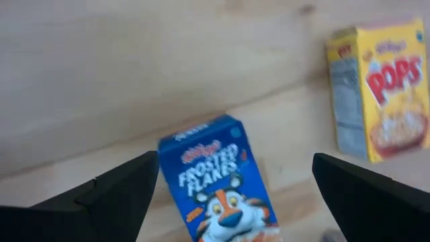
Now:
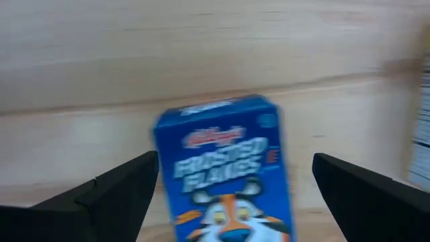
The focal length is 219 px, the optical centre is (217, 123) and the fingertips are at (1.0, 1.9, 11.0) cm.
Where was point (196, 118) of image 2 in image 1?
[187, 140]
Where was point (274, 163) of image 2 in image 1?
[246, 160]
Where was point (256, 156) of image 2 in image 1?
[233, 159]
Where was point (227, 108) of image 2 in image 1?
[207, 129]
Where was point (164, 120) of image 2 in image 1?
[163, 146]
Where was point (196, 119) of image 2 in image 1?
[187, 141]
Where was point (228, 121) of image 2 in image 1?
[209, 138]
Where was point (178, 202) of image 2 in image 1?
[185, 204]
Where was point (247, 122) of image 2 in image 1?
[222, 136]
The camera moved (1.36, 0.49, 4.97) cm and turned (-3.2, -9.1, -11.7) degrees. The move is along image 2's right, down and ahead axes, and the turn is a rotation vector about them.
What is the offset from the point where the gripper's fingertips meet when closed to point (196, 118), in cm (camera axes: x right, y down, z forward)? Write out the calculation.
In image 1: (187, 140)
Lens distortion: small
Corrected for the turn = (187, 140) rotated by (3.2, 9.1, 11.7) degrees = (220, 125)
Shift in x = 220 − 196 = 24 px
Pixels from centre = 220 − 217 = 3 px
Depth = (focal length × move right − pixels from centre × move ahead) ÷ shift = (219 × 1.36 − 3 × 4.97) ÷ 24 = (297.84 − 14.91) ÷ 24 = 282.93 ÷ 24 = 11.8 cm
Right of the camera = (x − centre x) × depth ÷ focal length = (196 − 217) × 11.8 ÷ 219 = -1.1 cm
Down from the camera = (y − centre y) × depth ÷ focal length = (118 − 123) × 11.8 ÷ 219 = -0.3 cm
From the fingertips = (right, down, depth) − fingertips = (-1.1, -0.3, 11.8) − (1.0, 1.9, 11.0) = (-2.1, -2.2, 0.8) cm
Between the fingers? no
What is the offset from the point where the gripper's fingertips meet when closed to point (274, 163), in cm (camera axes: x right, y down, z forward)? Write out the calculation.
In image 1: (246, 160)
Lens distortion: small
Corrected for the turn = (246, 160) rotated by (3.2, 9.1, 11.7) degrees = (275, 157)
Shift in y = 157 − 163 = -6 px, too small to triangulate
Depth ≈ 12.5 cm
Right of the camera = (x − centre x) × depth ÷ focal length = (274 − 217) × 12.5 ÷ 219 = 3.3 cm
Down from the camera = (y − centre y) × depth ÷ focal length = (163 − 123) × 12.5 ÷ 219 = 2.3 cm
From the fingertips = (right, down, depth) − fingertips = (3.3, 2.3, 12.5) − (1.0, 1.9, 11.0) = (2.3, 0.4, 1.5) cm
Between the fingers? maybe
